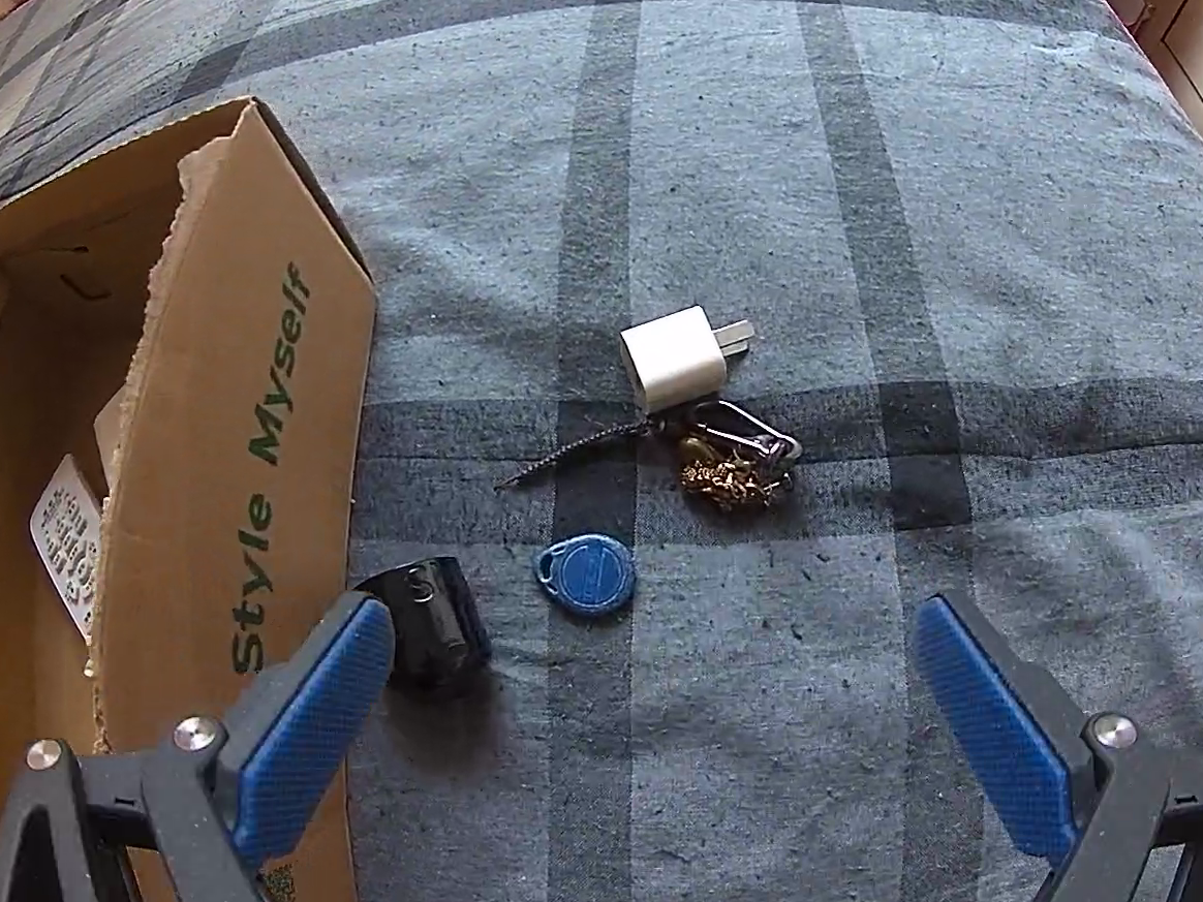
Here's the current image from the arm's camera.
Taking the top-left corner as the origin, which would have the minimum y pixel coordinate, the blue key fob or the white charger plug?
The white charger plug.

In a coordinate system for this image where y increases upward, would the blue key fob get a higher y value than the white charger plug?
No.

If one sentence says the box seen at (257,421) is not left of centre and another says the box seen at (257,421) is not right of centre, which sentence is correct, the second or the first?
The second.

